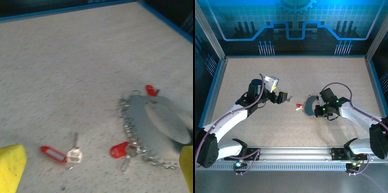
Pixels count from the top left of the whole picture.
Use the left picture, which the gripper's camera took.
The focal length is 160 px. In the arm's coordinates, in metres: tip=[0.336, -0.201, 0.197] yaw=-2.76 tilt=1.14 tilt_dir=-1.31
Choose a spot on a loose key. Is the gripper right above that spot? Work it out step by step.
Loose key: pixel (75, 152)
Going straight down, the gripper lands at: (71, 190)
Offset right in the picture ≈ -0.002 m
Offset up in the picture ≈ 0.057 m
Picture right, in the arm's axes = (cos(yaw), sin(yaw)) = (cos(-2.76), sin(-2.76)) = (-0.928, -0.372)
Picture up, in the arm's axes = (-sin(yaw), cos(yaw)) = (0.372, -0.928)
Move = offset right × picture right + offset up × picture up = -0.002 × (-0.928, -0.372) + 0.057 × (0.372, -0.928) = (0.023, -0.052) m
Goal = tip + move = (0.336, -0.201) + (0.023, -0.052) = (0.359, -0.253) m
Distance to move = √(0.023² + (-0.052)²) = 0.057 m
Lined up (within 0.02 m)? 0.057 ≥ 0.02, so no
